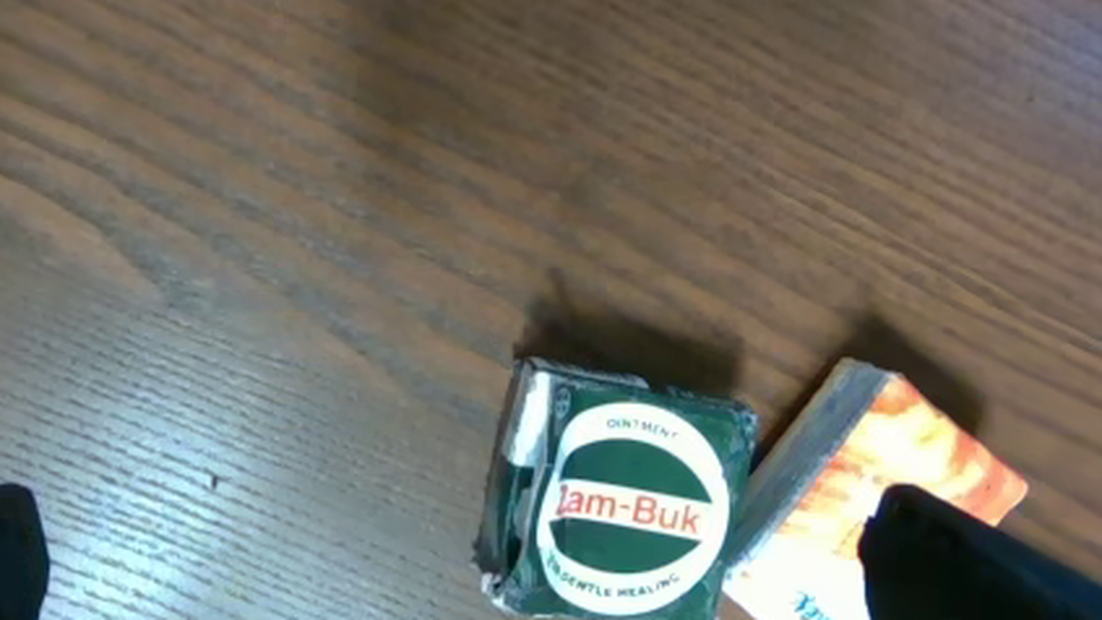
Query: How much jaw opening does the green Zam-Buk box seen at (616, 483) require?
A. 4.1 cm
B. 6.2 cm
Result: B
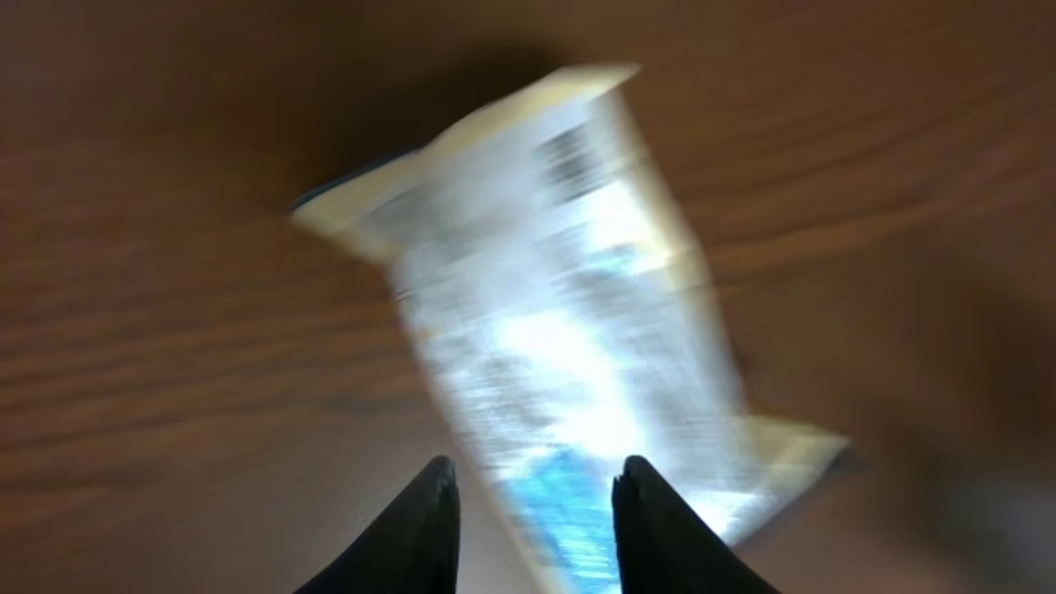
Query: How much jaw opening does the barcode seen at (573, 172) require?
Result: 2.1 cm
